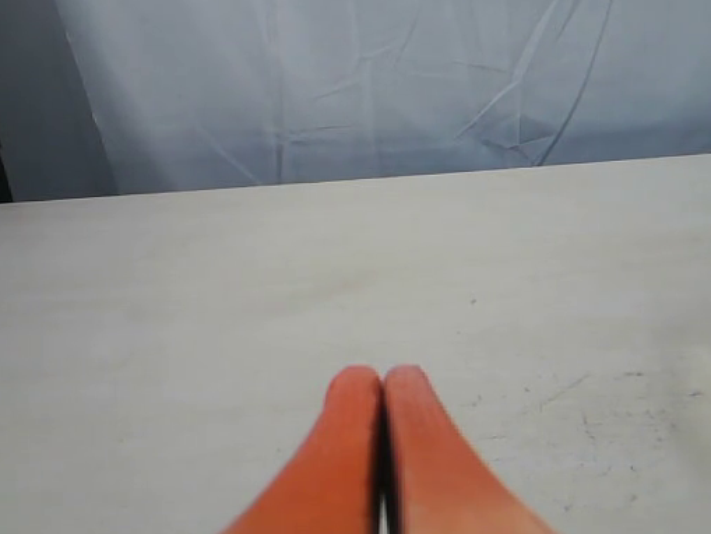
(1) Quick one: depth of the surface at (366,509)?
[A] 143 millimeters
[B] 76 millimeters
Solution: [B]
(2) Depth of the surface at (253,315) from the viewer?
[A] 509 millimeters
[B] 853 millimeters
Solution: [A]
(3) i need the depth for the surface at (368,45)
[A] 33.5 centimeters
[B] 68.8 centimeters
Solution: [B]
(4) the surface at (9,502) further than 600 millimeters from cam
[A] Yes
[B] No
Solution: [B]
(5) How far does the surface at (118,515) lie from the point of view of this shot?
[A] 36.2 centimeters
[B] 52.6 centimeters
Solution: [A]
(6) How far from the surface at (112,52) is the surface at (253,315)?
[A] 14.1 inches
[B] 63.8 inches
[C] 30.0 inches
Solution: [A]
